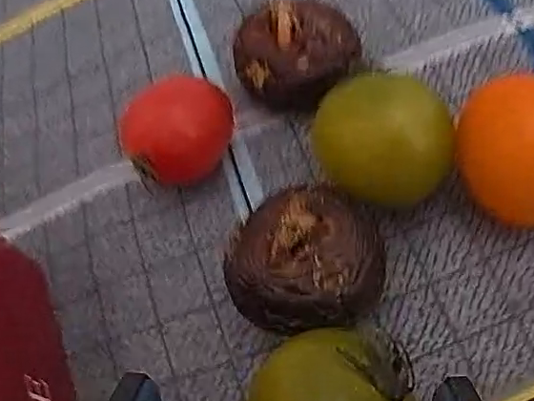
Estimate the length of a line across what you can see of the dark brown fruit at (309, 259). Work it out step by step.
Actual span ≈ 3.8 cm
Endpoints: (224, 259), (385, 259)
Span in the image = 385 − 224 = 161 px
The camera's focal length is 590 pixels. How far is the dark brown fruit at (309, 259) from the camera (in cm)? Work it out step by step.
Depth = focal length × actual span ÷ span in the image = 590 × 3.8 ÷ 161 = 13.9 cm
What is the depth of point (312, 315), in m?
0.130
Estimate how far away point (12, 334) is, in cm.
13.9
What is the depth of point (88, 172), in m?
0.189
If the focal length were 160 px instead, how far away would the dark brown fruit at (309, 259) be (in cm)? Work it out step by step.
Depth = focal length × actual span ÷ span in the image = 160 × 3.8 ÷ 161 = 3.8 cm
